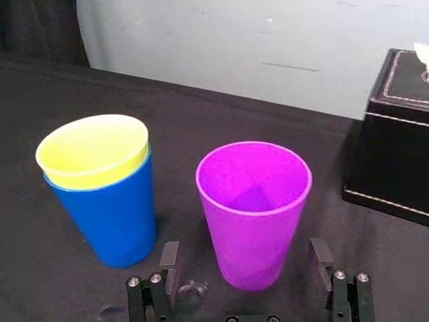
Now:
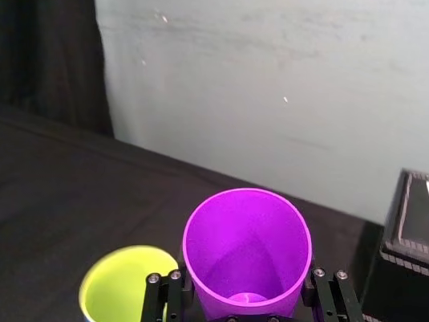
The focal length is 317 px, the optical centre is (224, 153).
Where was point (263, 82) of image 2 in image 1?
[245, 2]
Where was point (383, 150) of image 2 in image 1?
[372, 65]
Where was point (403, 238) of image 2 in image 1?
[390, 95]
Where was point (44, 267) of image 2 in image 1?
[20, 175]
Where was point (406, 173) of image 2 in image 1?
[394, 51]
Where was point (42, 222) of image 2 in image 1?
[17, 139]
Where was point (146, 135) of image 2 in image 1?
hidden
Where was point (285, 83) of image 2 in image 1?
[268, 2]
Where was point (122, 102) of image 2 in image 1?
[100, 44]
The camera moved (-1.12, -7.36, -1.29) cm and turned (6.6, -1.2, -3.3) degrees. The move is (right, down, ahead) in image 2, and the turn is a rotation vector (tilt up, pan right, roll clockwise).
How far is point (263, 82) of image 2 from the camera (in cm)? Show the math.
Match in image 1: (245, 2)
Lens distortion: small
With the camera's turn undone = (245, 2) rotated by (-6.6, 1.2, 3.3) degrees = (258, 46)
Disparity in y = 46 - 82 = -36 px
Pixels from centre = 46 - 153 = -107 px
Depth = (focal length * move down - pixels from centre * move ahead) / disparity = (317 * (-7.36) - (-107) * (-1.29)) / (-36) = (-2333.12 - 138.03) / (-36) = -2471.15 / (-36) = 68.6 cm
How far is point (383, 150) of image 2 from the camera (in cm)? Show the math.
Match in image 1: (372, 65)
Lens distortion: small
With the camera's turn undone = (372, 65) rotated by (-6.6, 1.2, 3.3) degrees = (380, 111)
Disparity in y = 111 - 150 = -39 px
Pixels from centre = 111 - 153 = -42 px
Depth = (focal length * move down - pixels from centre * move ahead) / disparity = (317 * (-7.36) - (-42) * (-1.29)) / (-39) = (-2333.12 - 54.18) / (-39) = -2387.3 / (-39) = 61.2 cm
